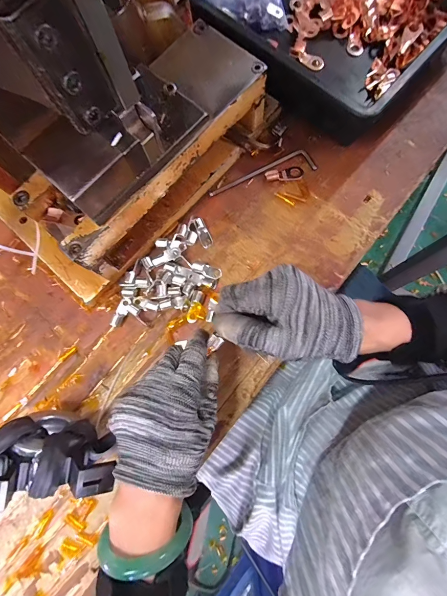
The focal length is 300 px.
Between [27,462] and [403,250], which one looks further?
[403,250]

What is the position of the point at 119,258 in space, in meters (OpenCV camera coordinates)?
(-0.108, -0.041, 0.312)

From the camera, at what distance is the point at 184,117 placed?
25.0 centimetres

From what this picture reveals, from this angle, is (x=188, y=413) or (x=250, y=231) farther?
(x=250, y=231)

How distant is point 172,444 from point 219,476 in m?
0.220

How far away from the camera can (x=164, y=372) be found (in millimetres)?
231

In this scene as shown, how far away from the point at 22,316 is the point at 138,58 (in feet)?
0.906

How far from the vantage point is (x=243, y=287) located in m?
0.223

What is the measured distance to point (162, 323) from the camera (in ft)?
1.032

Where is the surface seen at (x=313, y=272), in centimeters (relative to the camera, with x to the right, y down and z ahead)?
(9.4, -2.6, 31.3)

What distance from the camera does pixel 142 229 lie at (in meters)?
0.318

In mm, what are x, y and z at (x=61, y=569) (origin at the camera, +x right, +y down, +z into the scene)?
(-147, 246, 272)

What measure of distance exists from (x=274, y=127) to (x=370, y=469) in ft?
1.122

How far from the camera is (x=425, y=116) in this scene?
1.124 feet

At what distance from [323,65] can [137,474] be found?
18.19 inches

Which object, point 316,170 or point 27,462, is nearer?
point 27,462

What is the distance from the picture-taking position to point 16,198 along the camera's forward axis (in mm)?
256

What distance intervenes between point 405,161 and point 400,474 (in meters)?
0.314

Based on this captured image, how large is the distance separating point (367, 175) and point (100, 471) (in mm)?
389

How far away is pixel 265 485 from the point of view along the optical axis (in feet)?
1.208

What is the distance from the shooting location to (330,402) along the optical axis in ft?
1.192

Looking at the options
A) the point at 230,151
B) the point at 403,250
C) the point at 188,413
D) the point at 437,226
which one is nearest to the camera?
the point at 188,413

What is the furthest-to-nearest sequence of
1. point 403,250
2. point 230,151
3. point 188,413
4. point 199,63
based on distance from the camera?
1. point 403,250
2. point 230,151
3. point 199,63
4. point 188,413
